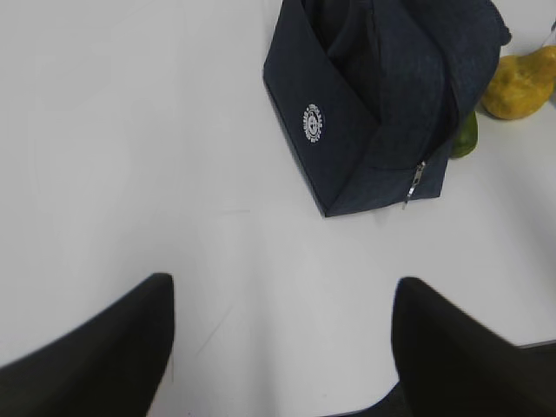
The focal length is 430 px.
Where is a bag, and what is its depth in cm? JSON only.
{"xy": [382, 96], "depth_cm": 19.0}
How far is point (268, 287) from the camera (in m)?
0.23
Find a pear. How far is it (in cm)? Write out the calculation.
Pixel: (526, 82)
Endpoints: (514, 56), (528, 115)
Span in the image = sqrt((528 - 514)^2 + (115 - 56)^2) = 61 px
True span: about 4.1 cm
Distance = focal length * true span / span in the image = 430 * 4.1 / 61 = 28.9 cm
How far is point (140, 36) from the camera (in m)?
0.35
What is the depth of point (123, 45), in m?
0.34
